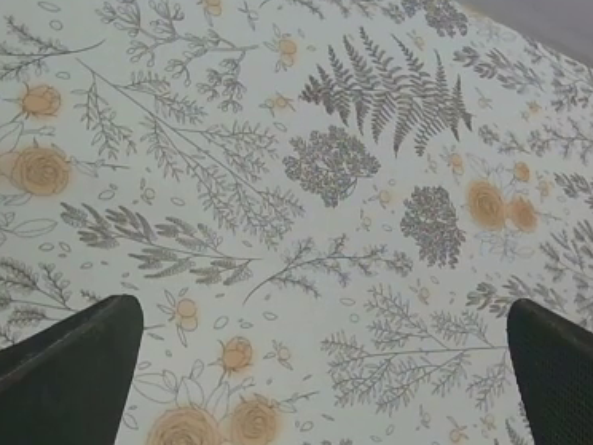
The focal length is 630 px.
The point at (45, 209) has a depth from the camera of 325 millimetres.
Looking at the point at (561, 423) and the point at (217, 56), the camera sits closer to the point at (561, 423).
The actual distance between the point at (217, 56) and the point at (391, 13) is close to 161 millimetres.
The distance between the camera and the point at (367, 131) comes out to 442 millimetres.
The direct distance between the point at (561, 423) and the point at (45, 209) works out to 280 millimetres.
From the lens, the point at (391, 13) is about 485 millimetres away.
